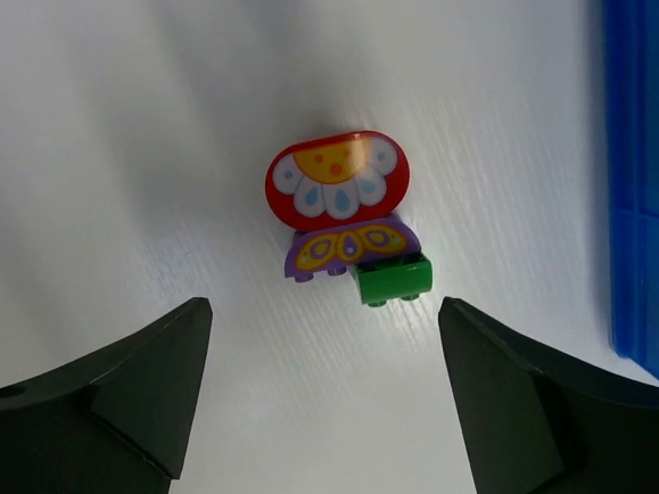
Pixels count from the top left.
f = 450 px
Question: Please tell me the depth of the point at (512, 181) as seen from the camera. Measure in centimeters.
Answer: Around 22.6 cm.

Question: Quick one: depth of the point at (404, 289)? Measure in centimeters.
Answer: 19.6 cm, roughly.

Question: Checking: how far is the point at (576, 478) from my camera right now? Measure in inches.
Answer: Looks like 2.7 in.

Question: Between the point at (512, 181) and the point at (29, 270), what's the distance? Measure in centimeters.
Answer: It's about 25.1 cm.

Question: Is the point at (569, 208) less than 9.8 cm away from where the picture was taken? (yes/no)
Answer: No

